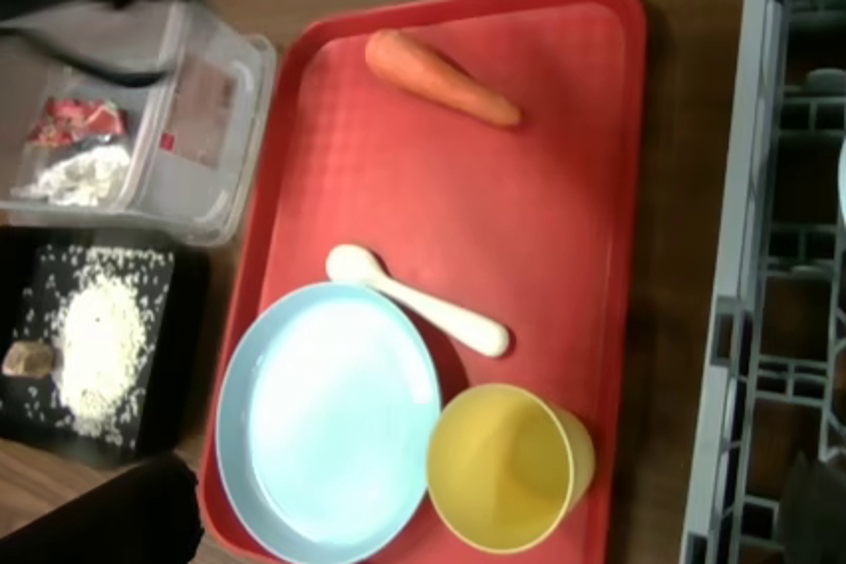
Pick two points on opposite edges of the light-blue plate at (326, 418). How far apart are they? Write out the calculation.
Real size ≈ 18.4 cm
Edges: (299, 563), (352, 286)
Apparent size = √((352 - 299)² + (563 - 286)²) = 282 px
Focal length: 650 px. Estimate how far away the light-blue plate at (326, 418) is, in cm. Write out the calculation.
Depth = focal length · real size / apparent size = 650 · 18.4 / 282 = 42.4 cm
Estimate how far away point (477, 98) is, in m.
0.434
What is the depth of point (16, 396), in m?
0.598
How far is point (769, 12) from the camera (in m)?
0.295
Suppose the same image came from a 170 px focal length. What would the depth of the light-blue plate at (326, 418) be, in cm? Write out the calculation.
Depth = focal length · real size / apparent size = 170 · 18.4 / 282 = 11.1 cm
